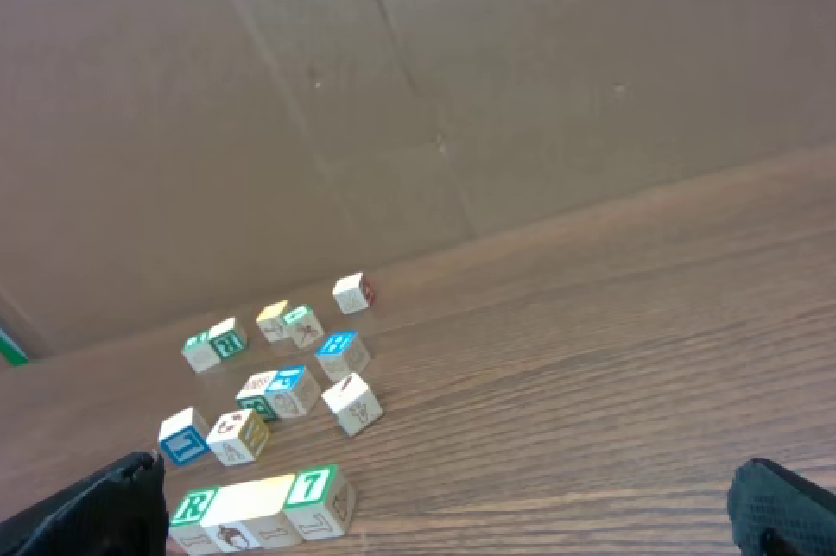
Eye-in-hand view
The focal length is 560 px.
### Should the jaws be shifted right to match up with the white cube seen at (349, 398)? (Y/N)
N

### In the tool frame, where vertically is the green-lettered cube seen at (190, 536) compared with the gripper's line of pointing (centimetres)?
22.5 centimetres down

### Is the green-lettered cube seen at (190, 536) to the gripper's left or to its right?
left

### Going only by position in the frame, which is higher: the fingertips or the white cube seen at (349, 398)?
the white cube seen at (349, 398)

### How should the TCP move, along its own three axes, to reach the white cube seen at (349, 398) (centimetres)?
8.6 centimetres left / 17.6 centimetres down / 26.4 centimetres forward

